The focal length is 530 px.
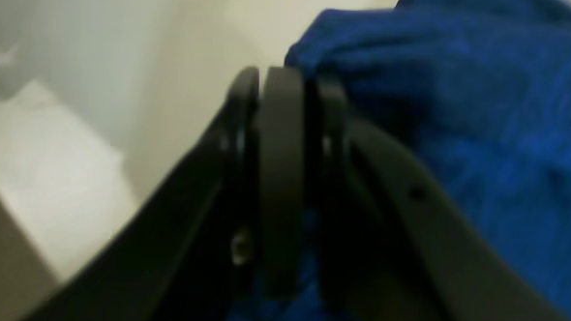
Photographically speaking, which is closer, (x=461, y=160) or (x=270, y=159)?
(x=270, y=159)

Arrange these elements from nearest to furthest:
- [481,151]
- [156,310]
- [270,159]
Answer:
[156,310] < [270,159] < [481,151]

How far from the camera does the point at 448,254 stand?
6.9 cm

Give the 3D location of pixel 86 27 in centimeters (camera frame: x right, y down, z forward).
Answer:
(-9.6, -6.4, 25.7)

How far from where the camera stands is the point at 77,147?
0.870 feet

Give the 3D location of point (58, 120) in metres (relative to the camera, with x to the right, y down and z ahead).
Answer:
(-0.114, -0.020, 0.269)

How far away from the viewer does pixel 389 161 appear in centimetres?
8.8

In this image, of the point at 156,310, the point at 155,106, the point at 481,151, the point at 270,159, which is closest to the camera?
the point at 156,310

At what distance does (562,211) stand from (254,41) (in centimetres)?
13.2

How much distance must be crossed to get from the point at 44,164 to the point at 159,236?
0.228 meters

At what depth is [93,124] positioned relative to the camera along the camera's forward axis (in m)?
0.260

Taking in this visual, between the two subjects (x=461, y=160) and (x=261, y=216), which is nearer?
(x=261, y=216)

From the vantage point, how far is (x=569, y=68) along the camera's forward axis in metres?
0.148

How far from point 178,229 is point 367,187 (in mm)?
31

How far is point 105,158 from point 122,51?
5.1 centimetres

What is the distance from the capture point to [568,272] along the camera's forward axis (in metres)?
0.155

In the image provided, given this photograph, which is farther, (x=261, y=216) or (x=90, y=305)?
(x=261, y=216)

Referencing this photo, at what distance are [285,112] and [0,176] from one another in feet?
0.811

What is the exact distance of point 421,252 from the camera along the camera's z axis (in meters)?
0.069

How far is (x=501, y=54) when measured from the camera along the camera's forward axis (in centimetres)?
14.9

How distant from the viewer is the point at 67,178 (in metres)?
0.269

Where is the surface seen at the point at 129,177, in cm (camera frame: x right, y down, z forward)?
(-7.4, 0.8, 25.3)

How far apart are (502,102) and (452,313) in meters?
0.105
